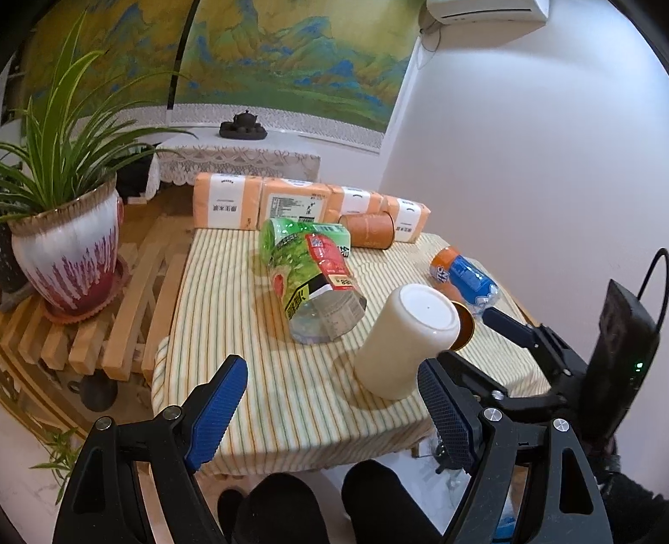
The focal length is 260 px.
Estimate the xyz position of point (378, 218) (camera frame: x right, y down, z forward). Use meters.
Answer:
(0.078, -0.094, 0.457)

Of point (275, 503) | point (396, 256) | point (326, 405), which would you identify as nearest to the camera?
point (326, 405)

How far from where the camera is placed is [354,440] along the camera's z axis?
0.655ft

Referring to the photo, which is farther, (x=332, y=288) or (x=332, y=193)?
(x=332, y=193)

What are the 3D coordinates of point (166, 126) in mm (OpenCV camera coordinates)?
(-1072, -958, 1258)

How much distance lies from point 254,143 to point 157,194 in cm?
53.9

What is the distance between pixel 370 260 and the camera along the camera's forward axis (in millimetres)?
460

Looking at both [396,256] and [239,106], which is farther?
[239,106]

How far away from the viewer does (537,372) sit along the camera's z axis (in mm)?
322

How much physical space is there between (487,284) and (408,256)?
7.09 inches

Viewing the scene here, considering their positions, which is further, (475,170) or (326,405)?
(475,170)

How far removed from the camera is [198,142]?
938 mm

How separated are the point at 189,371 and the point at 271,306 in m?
0.126

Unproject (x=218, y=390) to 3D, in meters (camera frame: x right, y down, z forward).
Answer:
(-0.042, 0.042, 0.082)

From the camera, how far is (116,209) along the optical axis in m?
0.215

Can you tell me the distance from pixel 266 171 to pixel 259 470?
1061 millimetres

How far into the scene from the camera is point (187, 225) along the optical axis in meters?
0.968

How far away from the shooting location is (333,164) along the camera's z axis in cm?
182.2

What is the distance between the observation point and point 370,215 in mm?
462

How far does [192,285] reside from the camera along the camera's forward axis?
0.962 feet

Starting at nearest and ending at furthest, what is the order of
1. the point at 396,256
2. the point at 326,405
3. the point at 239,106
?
1. the point at 326,405
2. the point at 396,256
3. the point at 239,106

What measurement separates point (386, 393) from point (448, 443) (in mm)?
172

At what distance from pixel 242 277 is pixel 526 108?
53.12 inches
